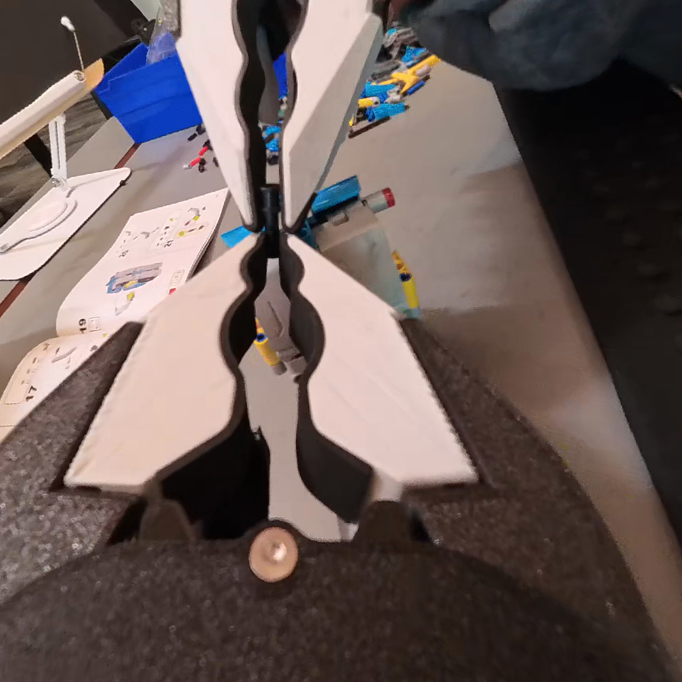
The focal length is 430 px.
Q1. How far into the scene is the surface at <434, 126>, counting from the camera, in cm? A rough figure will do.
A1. 40 cm

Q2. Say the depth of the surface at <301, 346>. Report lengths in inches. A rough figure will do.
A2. 4 in

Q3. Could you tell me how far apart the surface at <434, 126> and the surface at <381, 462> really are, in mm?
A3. 408 mm

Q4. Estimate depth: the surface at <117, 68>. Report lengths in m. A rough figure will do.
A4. 0.59 m

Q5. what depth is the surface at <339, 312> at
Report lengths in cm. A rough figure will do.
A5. 10 cm

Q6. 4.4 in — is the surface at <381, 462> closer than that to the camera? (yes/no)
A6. yes

